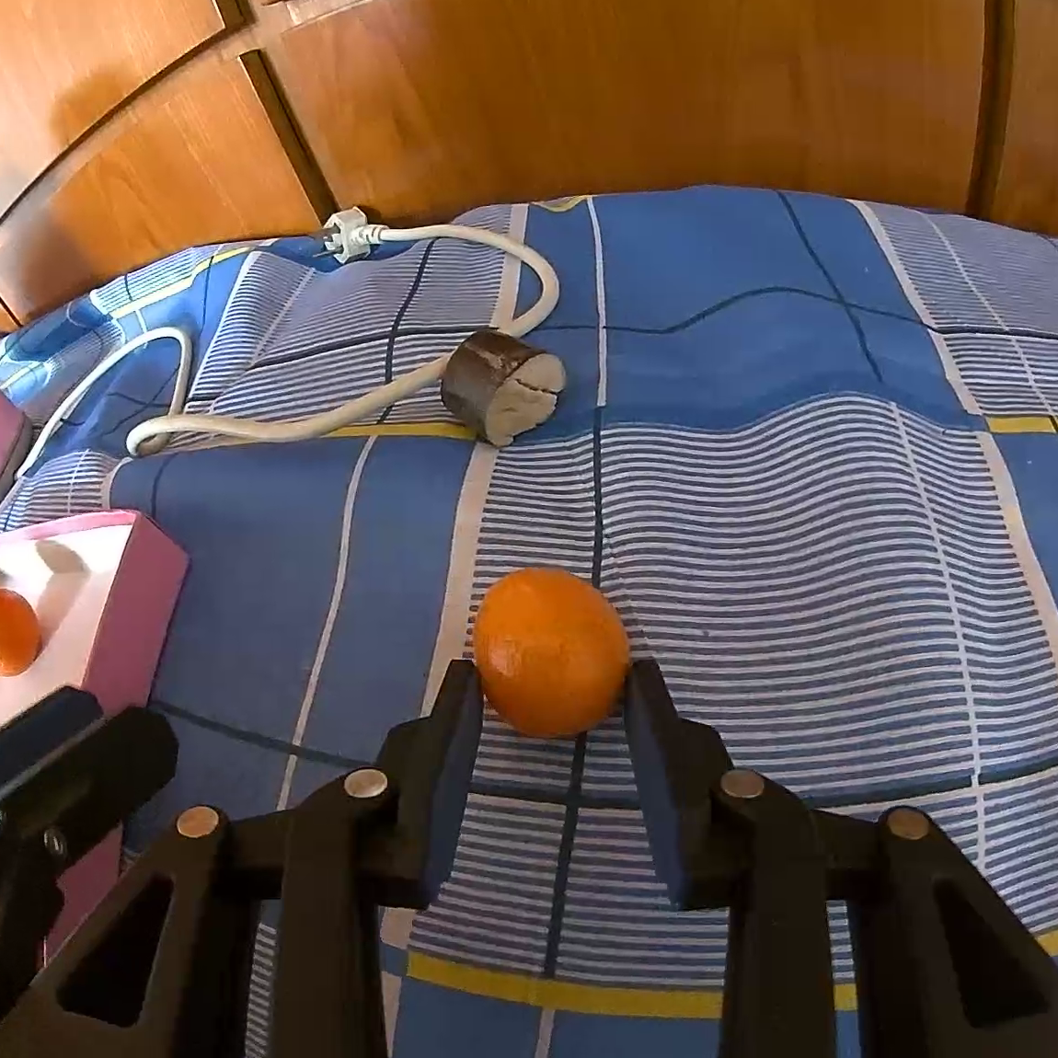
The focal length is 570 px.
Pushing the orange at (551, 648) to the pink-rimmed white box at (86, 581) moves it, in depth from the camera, farther
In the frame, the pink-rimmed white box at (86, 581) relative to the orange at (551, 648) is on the left.
